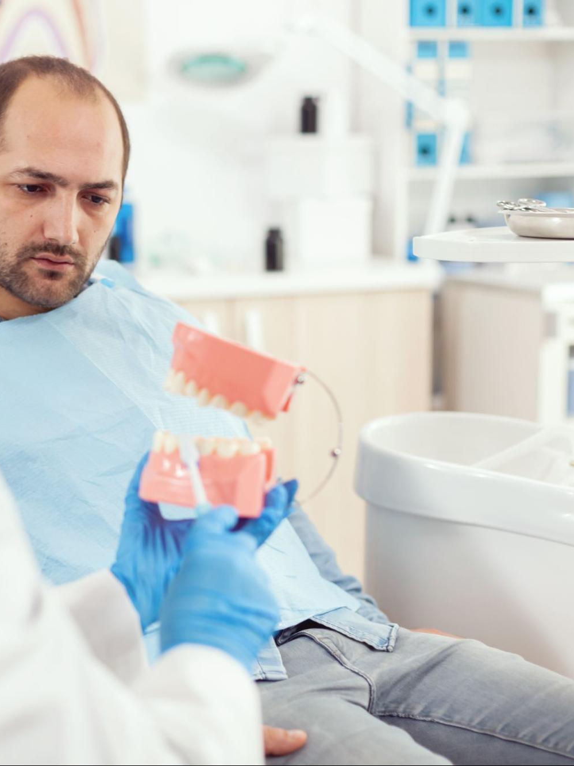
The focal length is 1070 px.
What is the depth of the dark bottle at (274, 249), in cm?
310.9
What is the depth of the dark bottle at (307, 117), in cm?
322.1
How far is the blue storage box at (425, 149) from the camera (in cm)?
333.8
